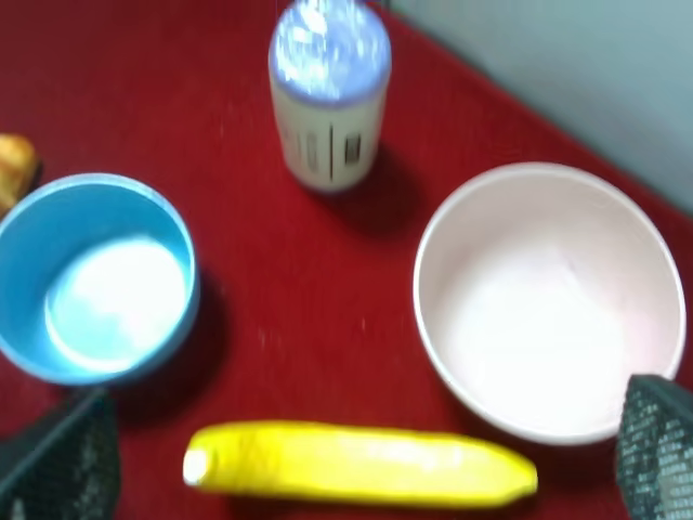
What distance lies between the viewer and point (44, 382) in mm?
400

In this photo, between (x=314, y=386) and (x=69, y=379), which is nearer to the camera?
(x=69, y=379)

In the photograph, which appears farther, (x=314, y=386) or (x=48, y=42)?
(x=48, y=42)

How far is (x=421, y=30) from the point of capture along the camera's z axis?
50.2 centimetres

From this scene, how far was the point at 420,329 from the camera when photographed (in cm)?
35.9

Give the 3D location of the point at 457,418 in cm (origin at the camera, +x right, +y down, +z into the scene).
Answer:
(6.7, 9.7, 41.1)

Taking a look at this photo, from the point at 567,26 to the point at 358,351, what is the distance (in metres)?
0.242

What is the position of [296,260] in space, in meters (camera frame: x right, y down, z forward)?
(-0.035, -0.001, 0.433)

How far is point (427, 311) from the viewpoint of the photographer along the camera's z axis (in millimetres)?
380

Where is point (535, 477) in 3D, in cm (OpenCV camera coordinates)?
(10.4, 12.0, 37.2)

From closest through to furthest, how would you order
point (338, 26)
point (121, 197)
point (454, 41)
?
1. point (338, 26)
2. point (121, 197)
3. point (454, 41)

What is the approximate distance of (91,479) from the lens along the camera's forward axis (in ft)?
0.326

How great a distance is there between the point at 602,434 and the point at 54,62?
0.421m

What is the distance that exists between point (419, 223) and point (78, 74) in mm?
256

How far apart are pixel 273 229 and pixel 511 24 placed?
8.23 inches

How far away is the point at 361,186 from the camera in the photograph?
0.452 metres

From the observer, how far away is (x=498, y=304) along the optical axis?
42.7 centimetres

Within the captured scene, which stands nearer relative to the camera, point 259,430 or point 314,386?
point 259,430

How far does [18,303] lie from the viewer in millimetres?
384

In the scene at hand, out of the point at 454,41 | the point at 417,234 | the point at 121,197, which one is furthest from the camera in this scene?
the point at 454,41

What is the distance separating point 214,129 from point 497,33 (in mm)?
205

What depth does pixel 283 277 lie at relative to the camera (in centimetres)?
42.9

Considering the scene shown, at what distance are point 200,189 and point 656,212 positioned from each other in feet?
1.038
